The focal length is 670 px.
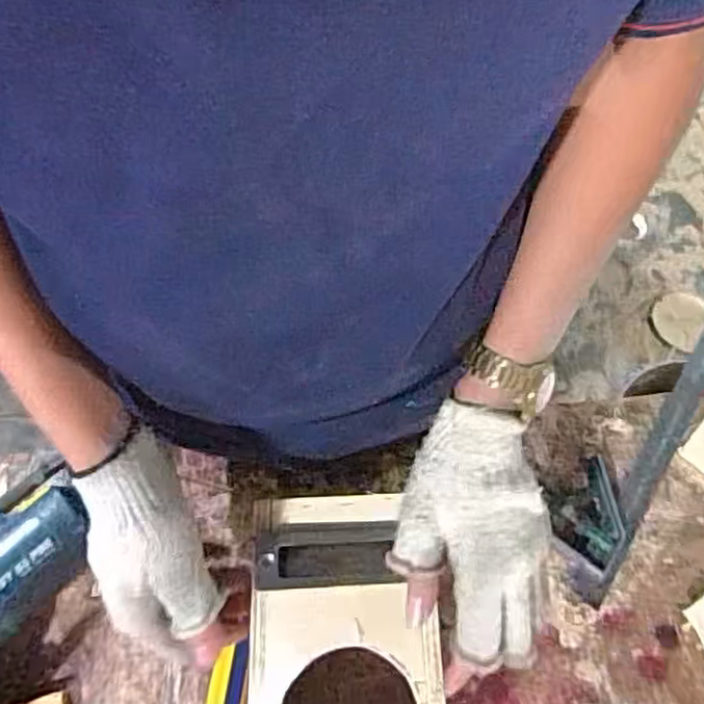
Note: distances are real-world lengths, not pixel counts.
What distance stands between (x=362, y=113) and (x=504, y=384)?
0.220m

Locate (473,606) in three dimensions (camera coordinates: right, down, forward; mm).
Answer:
(72, 143, 414)

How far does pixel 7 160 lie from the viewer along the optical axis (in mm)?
263

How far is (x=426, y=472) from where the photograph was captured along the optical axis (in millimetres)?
430

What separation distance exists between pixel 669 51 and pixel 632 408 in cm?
36.7

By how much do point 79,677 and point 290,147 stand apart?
0.460 metres

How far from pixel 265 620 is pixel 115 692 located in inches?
5.87

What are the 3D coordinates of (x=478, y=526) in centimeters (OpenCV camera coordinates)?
(7.5, 9.8, 41.1)

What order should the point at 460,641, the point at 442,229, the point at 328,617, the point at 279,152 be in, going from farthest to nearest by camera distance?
1. the point at 328,617
2. the point at 460,641
3. the point at 442,229
4. the point at 279,152

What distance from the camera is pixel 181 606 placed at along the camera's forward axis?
1.393 feet

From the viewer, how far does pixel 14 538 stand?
1.680ft

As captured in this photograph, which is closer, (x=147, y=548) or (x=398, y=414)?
(x=147, y=548)

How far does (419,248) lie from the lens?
0.316 meters

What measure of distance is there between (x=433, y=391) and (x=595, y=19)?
0.274 metres

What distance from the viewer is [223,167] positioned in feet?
0.849

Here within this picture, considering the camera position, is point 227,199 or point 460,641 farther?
point 460,641

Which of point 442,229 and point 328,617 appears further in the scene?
point 328,617

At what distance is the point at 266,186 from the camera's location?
0.875 feet

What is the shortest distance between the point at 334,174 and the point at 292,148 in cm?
2.2

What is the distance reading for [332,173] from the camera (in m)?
0.265

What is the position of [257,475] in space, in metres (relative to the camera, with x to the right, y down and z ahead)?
(-0.080, 0.100, 0.598)

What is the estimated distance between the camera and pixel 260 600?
0.477 meters

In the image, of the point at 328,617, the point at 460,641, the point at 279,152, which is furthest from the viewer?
the point at 328,617
